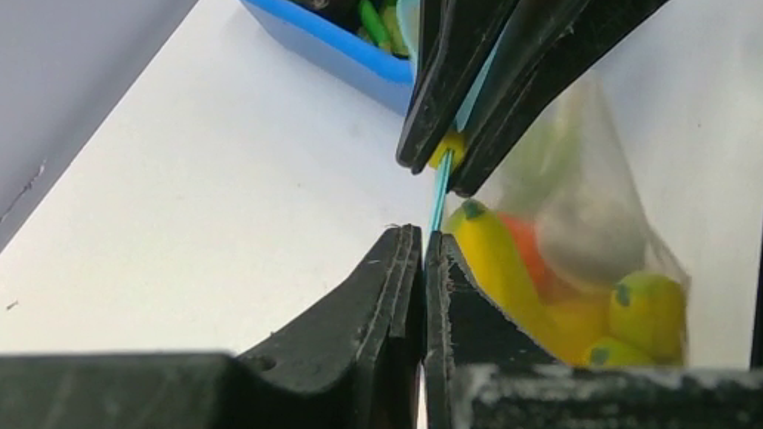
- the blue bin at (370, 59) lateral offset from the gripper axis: 52mm to the left.
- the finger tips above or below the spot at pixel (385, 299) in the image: Above.
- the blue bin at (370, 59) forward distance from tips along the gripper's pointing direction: 264mm.
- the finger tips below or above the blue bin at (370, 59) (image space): Below.
